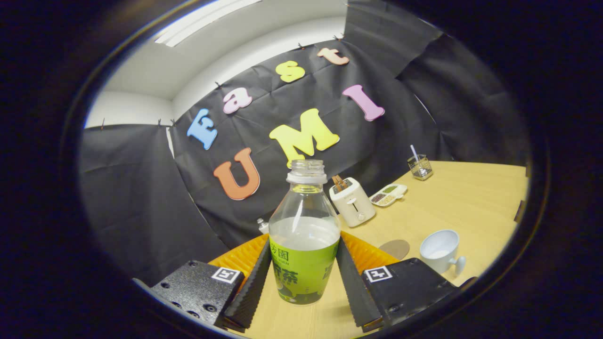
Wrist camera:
[INFO] pixel of the round brown coaster: (395, 249)
[INFO] can see the bottle: yes
[INFO] estimated 3D distance, the spot at (282, 252) to the spot at (330, 213): 5.2 cm
[INFO] closer to camera (the spot at (381, 253) vs the small white divided dish): the spot at (381, 253)
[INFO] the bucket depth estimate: not in this picture
